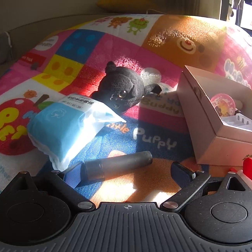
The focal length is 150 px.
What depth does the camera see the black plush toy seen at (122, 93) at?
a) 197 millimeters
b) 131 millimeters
a)
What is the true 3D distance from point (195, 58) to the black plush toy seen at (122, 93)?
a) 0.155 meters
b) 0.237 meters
b)
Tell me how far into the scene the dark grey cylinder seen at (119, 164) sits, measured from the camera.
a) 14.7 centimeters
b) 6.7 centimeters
a)
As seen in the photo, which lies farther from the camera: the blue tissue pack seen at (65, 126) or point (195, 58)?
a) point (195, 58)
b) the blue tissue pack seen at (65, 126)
a)
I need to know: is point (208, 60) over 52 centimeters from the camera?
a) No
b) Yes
a)
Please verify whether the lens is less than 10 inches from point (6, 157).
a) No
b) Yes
b)
